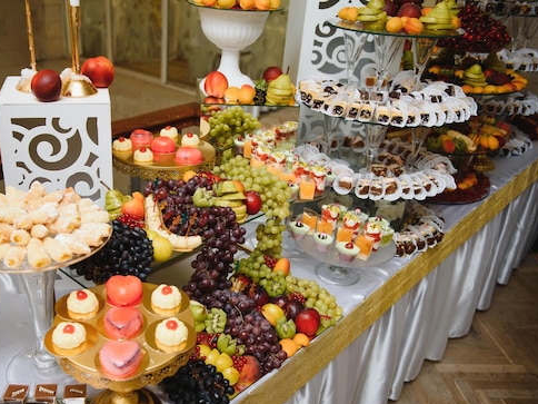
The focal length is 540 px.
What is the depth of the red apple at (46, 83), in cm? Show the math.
Endpoints: (46, 69), (46, 102)
True span ≈ 7.5 cm
Apparent span = 102 - 69 = 33 px
Depth = focal length * true span / apparent span = 540 * 7.5 / 33 = 122.7 cm
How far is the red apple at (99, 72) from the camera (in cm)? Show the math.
Endpoints: (80, 72), (114, 72)
True span ≈ 9.0 cm
Apparent span = 114 - 80 = 34 px
Depth = focal length * true span / apparent span = 540 * 9.0 / 34 = 142.9 cm
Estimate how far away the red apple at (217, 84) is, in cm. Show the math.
Endpoints: (216, 70), (216, 98)
True span ≈ 9.5 cm
Apparent span = 98 - 70 = 28 px
Depth = focal length * true span / apparent span = 540 * 9.5 / 28 = 183.2 cm
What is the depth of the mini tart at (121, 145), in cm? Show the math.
Endpoints: (112, 145), (132, 145)
True span ≈ 6.0 cm
Apparent span = 132 - 112 = 20 px
Depth = focal length * true span / apparent span = 540 * 6.0 / 20 = 162.0 cm
